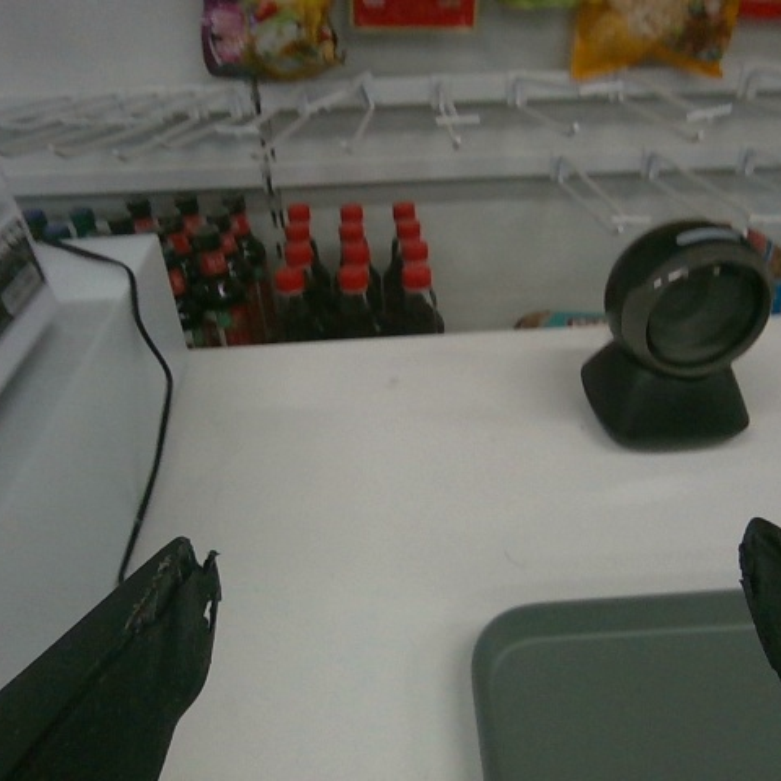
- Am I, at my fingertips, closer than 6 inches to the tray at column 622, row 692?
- no
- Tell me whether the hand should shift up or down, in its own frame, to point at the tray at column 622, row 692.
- down
